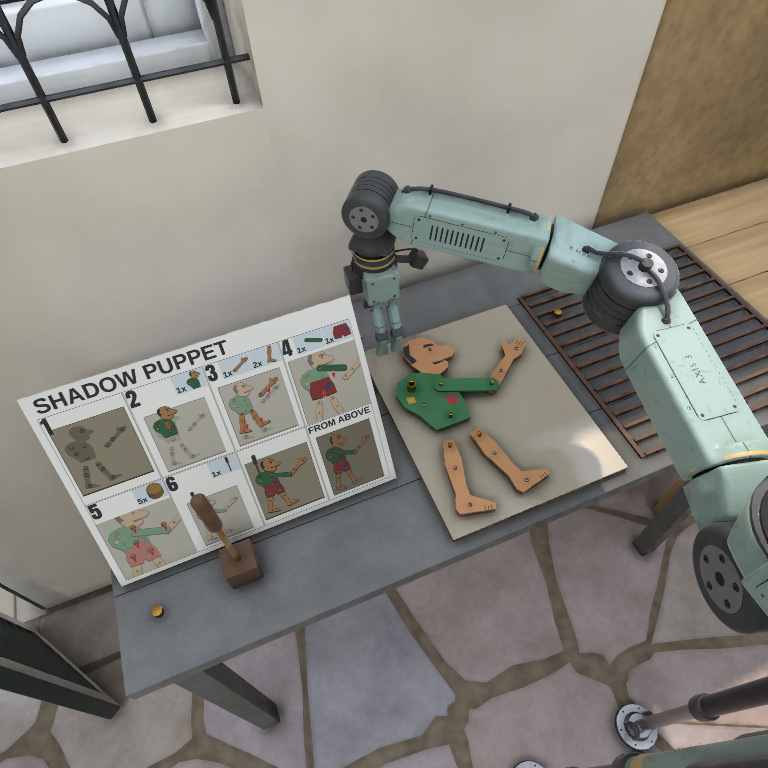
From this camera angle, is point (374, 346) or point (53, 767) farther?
point (53, 767)

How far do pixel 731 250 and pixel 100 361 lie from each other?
127.5cm

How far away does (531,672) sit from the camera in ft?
4.801

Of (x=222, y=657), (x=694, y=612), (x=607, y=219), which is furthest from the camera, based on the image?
(x=694, y=612)

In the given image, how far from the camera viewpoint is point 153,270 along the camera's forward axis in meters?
0.906

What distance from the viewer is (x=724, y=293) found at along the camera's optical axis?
1105mm

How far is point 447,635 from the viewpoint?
1.519m

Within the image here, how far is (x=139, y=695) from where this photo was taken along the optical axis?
73.8 cm

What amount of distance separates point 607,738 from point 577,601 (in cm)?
32.0

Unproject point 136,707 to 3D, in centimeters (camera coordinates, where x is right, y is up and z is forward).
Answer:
(-62.5, -81.8, 143.9)

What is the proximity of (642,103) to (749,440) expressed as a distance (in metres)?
0.713

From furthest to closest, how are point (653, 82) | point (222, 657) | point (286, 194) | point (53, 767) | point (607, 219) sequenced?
1. point (53, 767)
2. point (607, 219)
3. point (653, 82)
4. point (286, 194)
5. point (222, 657)

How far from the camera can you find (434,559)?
81.3cm

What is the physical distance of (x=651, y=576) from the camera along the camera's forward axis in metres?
1.595

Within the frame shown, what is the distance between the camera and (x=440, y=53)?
819 mm

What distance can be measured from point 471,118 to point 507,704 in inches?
52.61

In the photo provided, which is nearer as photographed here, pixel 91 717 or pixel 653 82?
pixel 653 82

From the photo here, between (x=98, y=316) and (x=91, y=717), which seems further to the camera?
(x=91, y=717)

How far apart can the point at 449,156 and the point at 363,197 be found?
0.960ft

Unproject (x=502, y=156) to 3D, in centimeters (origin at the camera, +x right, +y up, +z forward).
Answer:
(20.9, 40.1, 100.4)

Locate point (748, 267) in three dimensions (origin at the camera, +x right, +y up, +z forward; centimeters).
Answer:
(75.2, 24.0, 117.4)

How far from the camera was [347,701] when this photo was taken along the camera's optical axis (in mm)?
1434

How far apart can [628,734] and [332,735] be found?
709 mm
